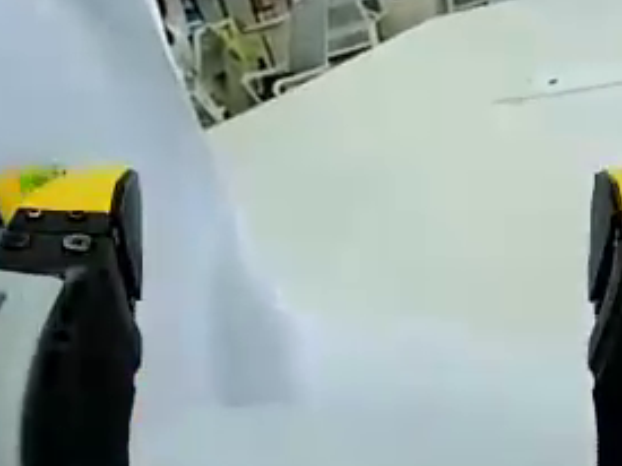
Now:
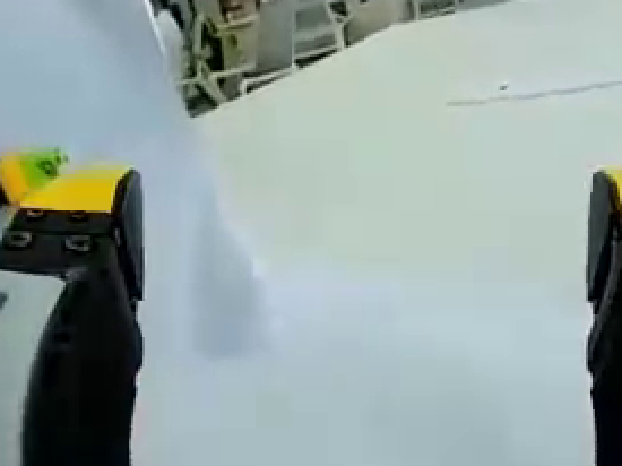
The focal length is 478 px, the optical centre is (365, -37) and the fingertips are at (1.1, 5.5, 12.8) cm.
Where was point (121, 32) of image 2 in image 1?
[123, 29]
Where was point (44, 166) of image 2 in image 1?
[40, 181]
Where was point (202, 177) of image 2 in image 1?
[216, 193]
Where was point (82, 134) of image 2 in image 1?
[84, 143]
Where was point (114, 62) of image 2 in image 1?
[118, 63]
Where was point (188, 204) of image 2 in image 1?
[198, 223]
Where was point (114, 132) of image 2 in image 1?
[118, 139]
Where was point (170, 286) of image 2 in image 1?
[180, 315]
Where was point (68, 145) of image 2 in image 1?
[68, 160]
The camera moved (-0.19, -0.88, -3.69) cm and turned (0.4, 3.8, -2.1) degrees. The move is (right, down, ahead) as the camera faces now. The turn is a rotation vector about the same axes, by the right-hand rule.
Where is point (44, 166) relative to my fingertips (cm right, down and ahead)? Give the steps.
Match in image 1: (40, 181)
Lens distortion: noticeable, but triangulation still works here
With the camera's turn undone = (40, 181) rotated by (-0.4, -3.8, 2.1) degrees = (-18, 183)
Disparity in x = -18 − 44 = -62 px
Pixels from centre = -18 − 365 = -383 px
Depth = (focal length × move right − pixels from centre × move ahead) / disparity = (478 × (-0.19) − (-383) × (-3.69)) / (-62) = (-90.82 − 1413.27) / (-62) = -1504.09 / (-62) = 24.3 cm
Right of the camera ≈ -21.3 cm
Down from the camera ≈ 13.5 cm
From the fingertips = (right, down, depth) − fingertips = (-21.3, 13.5, 24.3) − (1.1, 5.5, 12.8) = (-22.4, 8.0, 11.5) cm
Would closing now pinch that exact spot? no
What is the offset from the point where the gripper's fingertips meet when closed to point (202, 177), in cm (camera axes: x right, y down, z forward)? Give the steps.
Match in image 1: (216, 193)
Lens distortion: noticeable, but triangulation still works here
With the camera's turn undone = (216, 193) rotated by (-0.4, -3.8, 2.1) degrees = (171, 196)
Disparity in x = 171 − 202 = -31 px
Pixels from centre = 171 − 365 = -194 px
Depth = (focal length × move right − pixels from centre × move ahead) / disparity = (478 × (-0.19) − (-194) × (-3.69)) / (-31) = (-90.82 − 715.86) / (-31) = -806.68 / (-31) = 26.0 cm
Right of the camera ≈ -10.0 cm
Down from the camera ≈ 13.2 cm
From the fingertips = (right, down, depth) − fingertips = (-10.0, 13.2, 26.0) − (1.1, 5.5, 12.8) = (-11.1, 7.7, 13.2) cm
Would closing now pinch that exact spot? no
